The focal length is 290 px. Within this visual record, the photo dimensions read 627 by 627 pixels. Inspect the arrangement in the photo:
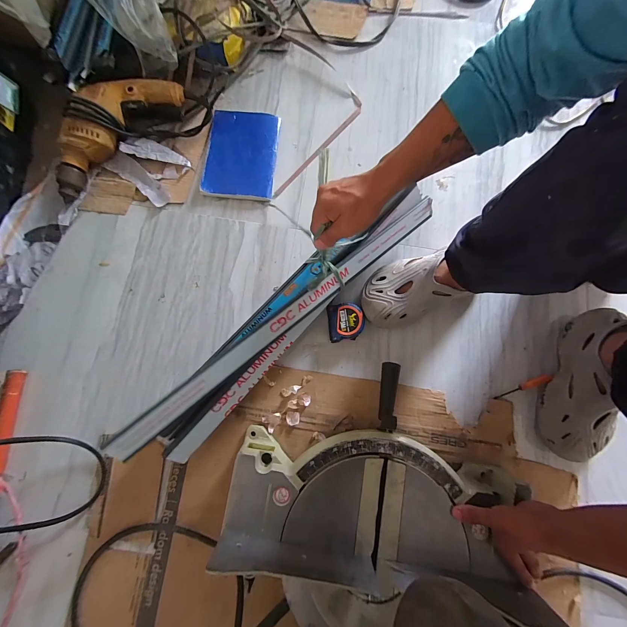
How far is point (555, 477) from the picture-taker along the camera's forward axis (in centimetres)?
51.8

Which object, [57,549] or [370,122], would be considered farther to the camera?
[370,122]

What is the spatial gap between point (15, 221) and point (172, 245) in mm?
300

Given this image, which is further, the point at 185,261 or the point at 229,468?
the point at 185,261

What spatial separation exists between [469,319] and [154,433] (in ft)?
1.860

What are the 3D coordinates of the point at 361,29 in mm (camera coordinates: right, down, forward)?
(115, -684, 691)

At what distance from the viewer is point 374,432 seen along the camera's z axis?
46.1cm

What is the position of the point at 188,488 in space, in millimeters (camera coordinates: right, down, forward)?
(-222, 309, 508)

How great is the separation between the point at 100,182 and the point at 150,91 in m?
0.211

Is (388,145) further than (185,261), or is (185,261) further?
(388,145)

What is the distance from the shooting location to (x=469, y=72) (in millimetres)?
287

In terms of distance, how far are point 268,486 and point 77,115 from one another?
0.756m

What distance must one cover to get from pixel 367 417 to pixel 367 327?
6.48 inches

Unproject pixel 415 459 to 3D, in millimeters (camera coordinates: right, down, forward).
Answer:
(159, 228, 447)

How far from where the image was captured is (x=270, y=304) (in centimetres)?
48.2

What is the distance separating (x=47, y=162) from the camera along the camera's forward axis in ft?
1.998

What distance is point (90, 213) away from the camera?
23.37 inches

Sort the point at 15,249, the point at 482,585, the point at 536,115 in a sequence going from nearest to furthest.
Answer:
the point at 536,115 < the point at 482,585 < the point at 15,249

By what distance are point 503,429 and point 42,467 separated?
0.840 metres

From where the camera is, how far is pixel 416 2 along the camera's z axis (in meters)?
0.708

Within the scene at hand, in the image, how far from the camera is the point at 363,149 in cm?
62.6

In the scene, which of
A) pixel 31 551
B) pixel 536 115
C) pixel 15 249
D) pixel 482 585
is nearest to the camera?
pixel 536 115

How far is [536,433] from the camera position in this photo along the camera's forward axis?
1.708 feet
